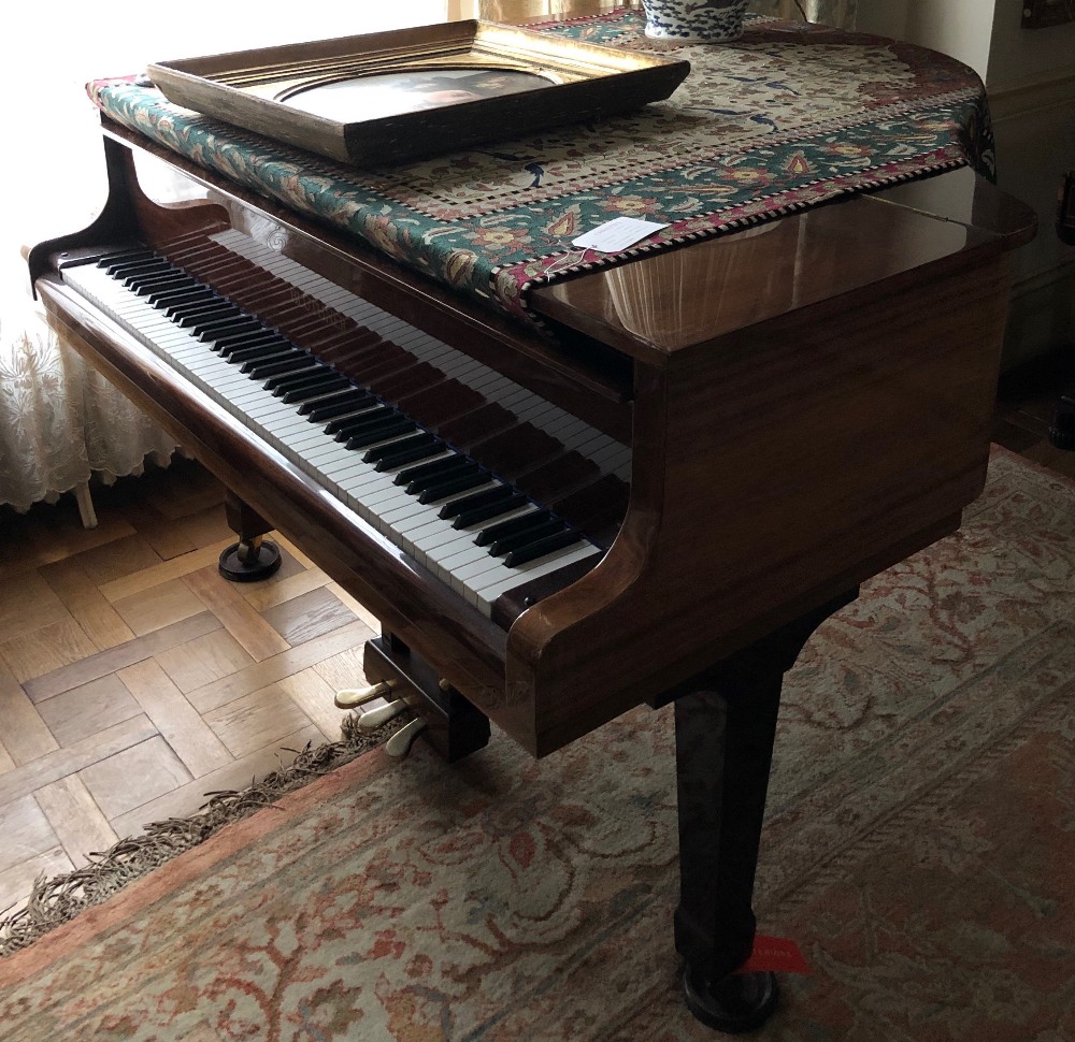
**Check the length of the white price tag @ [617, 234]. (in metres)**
around 0.133 metres

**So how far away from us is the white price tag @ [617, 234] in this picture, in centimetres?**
around 239.1 centimetres

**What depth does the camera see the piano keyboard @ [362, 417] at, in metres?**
around 2.734 metres

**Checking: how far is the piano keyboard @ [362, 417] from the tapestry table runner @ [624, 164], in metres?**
around 0.560 metres

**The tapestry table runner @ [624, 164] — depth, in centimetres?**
around 267.2 centimetres

